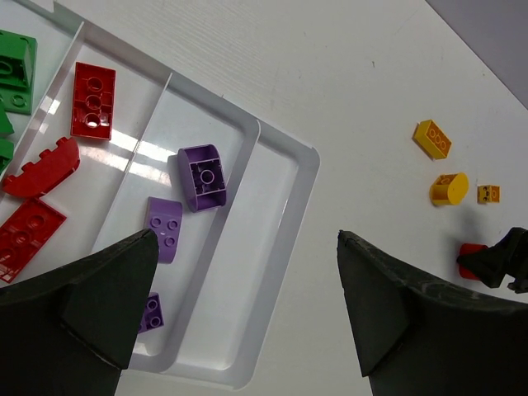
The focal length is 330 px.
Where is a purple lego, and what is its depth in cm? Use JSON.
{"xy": [199, 162], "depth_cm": 30.2}
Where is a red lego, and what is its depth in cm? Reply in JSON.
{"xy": [94, 84], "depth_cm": 28.4}
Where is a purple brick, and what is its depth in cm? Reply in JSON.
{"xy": [153, 318], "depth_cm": 29.9}
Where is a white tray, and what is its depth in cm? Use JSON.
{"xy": [219, 288], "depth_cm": 35.5}
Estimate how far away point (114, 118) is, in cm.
30.7
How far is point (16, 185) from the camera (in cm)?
24.5
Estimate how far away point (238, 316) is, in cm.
36.5
